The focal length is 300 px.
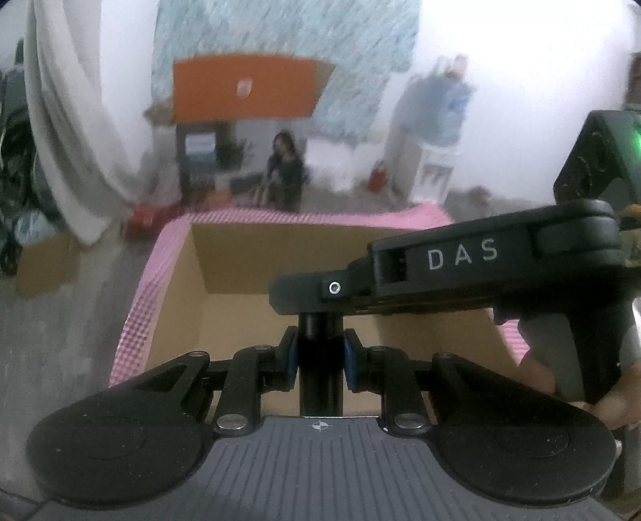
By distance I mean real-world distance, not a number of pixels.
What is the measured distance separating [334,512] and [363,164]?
1778 millimetres

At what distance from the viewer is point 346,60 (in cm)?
127.3

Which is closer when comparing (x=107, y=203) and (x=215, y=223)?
(x=215, y=223)

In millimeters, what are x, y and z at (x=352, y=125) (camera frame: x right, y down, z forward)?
(170, -765, 1520)

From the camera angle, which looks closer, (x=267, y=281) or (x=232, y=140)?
(x=267, y=281)

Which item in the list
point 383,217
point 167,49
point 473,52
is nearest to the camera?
point 383,217

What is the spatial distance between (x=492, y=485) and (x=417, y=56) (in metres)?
1.763

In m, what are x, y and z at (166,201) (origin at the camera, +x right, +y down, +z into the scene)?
(-0.642, -0.262, 1.112)

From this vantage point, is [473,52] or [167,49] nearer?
[167,49]

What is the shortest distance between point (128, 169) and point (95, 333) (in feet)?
2.249

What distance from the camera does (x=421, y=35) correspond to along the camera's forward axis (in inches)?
46.76

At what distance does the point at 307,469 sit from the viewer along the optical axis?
0.048 meters

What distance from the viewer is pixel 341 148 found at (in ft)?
5.256

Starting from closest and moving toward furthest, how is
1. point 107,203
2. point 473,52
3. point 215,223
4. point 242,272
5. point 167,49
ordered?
point 215,223
point 242,272
point 107,203
point 167,49
point 473,52

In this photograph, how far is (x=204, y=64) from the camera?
2.162ft

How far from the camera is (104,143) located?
0.818 metres

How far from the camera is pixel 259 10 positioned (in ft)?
3.389

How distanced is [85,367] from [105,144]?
77.3 centimetres

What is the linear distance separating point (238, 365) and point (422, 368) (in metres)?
0.062

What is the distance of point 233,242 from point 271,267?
0.057 meters

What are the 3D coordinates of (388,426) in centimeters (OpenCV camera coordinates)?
(1.6, 3.8, 6.2)

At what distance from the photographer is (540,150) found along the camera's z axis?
166.9 centimetres

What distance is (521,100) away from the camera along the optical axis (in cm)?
142.4
